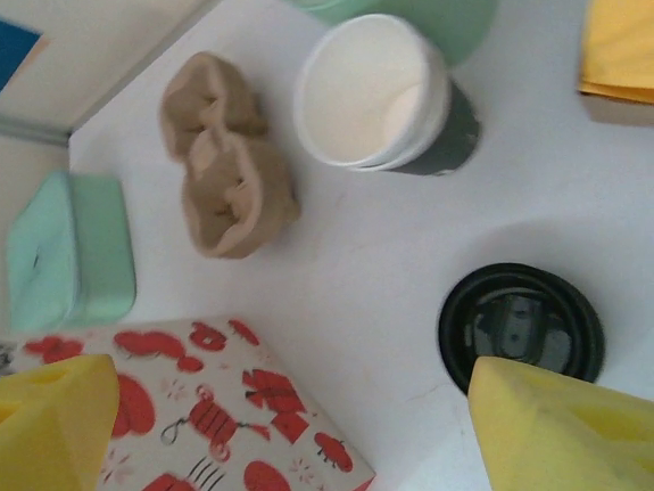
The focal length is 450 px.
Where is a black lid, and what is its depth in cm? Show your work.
Pixel: (513, 311)
Edge pixels: (438, 332), (596, 317)
Span in the image = sqrt((596 - 438)^2 + (332 - 317)^2) = 159 px
Real span: about 9.1 cm
Distance = focal length * real span / span in the image = 450 * 9.1 / 159 = 25.8 cm
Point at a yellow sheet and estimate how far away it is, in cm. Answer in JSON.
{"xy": [617, 68], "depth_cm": 22.8}
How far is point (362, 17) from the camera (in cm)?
25.6
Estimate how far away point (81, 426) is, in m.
0.08
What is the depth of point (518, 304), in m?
0.28
